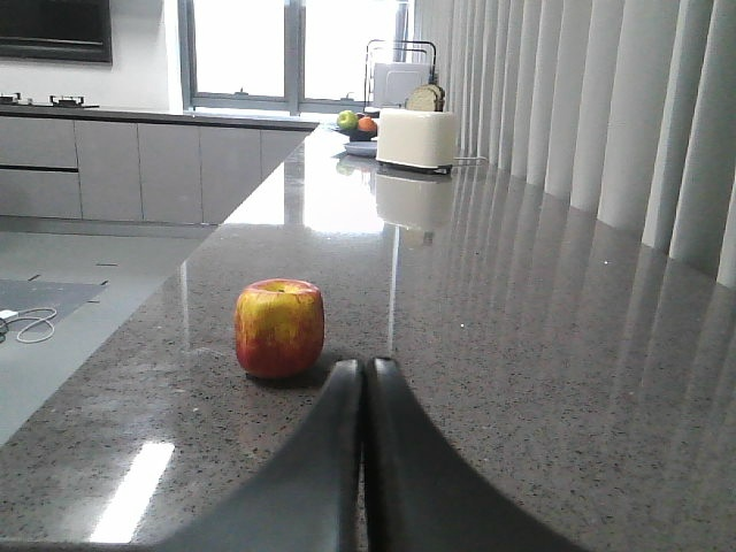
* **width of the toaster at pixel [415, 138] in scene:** 0.5 feet
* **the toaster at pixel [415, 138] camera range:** 5.3 feet
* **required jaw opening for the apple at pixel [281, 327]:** 0.2 feet
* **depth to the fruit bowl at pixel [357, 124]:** 7.9 feet
